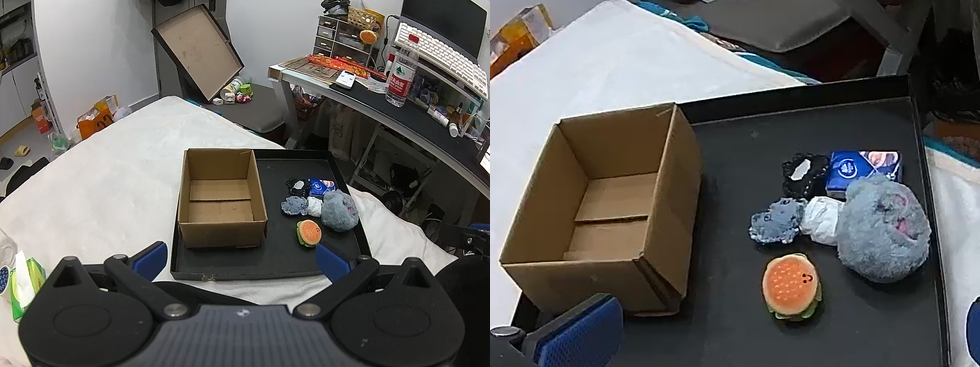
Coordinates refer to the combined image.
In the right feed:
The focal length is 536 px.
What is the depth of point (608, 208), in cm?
58.9
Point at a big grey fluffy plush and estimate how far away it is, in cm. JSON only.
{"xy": [884, 228], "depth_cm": 44.0}
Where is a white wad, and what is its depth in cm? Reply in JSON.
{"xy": [824, 221], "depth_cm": 50.0}
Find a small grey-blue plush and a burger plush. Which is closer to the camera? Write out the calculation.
Small grey-blue plush: at (777, 222), depth ≈ 51.6 cm
Burger plush: at (793, 287), depth ≈ 45.3 cm
Comparison: 45.3 < 51.6
Closer to the camera: burger plush
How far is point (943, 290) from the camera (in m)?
0.42
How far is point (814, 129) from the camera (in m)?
0.62
